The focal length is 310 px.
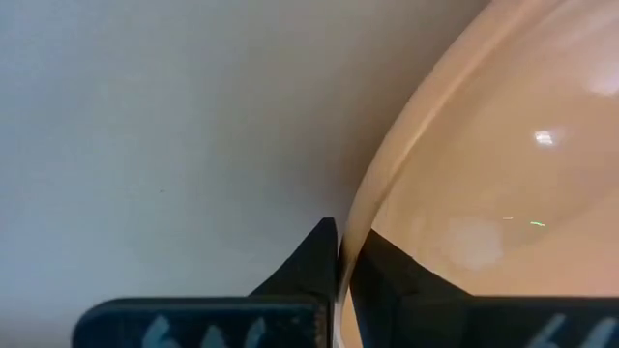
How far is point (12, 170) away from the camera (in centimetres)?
9.4

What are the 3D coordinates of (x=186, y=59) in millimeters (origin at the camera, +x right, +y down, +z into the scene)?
(-36, -33, 88)

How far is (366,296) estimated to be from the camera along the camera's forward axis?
0.250 feet

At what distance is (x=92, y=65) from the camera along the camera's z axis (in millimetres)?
85

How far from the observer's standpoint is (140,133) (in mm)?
96

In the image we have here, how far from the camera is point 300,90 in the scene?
97 millimetres

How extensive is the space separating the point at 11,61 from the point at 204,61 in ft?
0.160

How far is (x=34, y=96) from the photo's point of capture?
0.281 feet

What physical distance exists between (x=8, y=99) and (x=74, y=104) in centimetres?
1.6

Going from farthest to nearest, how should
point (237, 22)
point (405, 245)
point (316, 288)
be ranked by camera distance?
point (405, 245)
point (237, 22)
point (316, 288)

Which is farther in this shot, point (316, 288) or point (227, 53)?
point (227, 53)

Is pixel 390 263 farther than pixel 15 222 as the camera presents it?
No

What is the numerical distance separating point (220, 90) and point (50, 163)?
57 millimetres

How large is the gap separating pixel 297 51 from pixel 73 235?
99mm

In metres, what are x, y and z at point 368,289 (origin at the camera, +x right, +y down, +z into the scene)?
(0.013, 0.027, 0.073)

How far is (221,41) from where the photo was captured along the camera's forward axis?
87 mm

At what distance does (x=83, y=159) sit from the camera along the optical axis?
0.097 m
